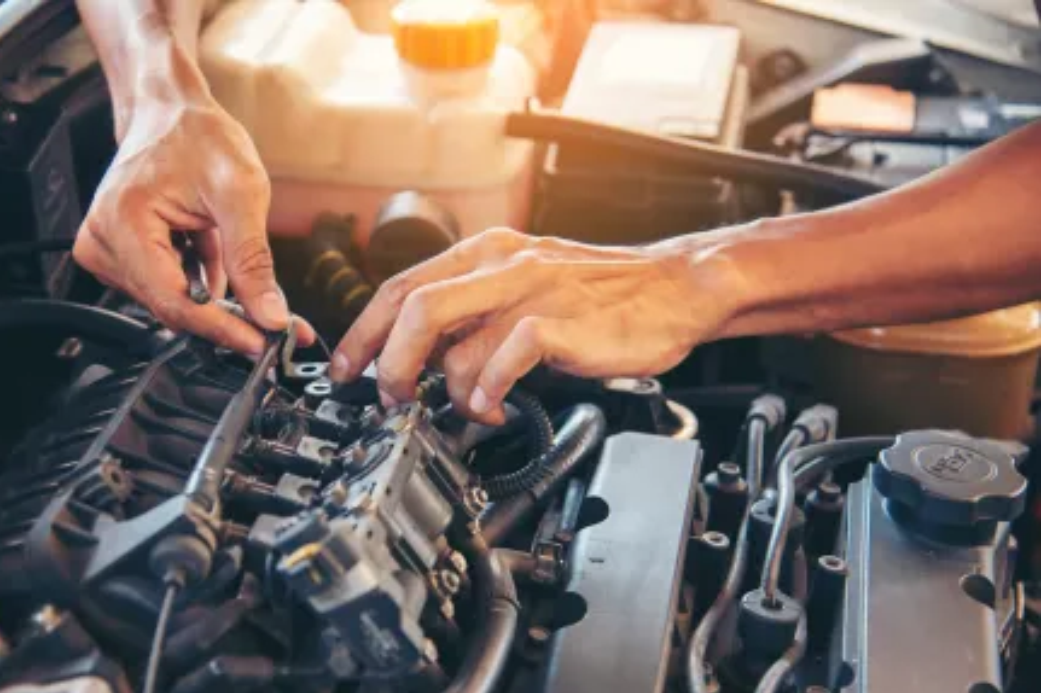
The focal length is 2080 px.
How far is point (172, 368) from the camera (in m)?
1.069
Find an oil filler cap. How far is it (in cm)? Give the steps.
Pixel: (950, 479)
Edges: (875, 467), (1025, 493)
Size in the image = sqrt((1025 - 875)**2 + (493 - 467)**2) = 152 px
Real size ~ 7.9 cm
Distance = focal length * real size / size in the image = 2080 * 7.9 / 152 = 108.1 cm
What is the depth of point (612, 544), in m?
1.051
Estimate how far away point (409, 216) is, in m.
1.306
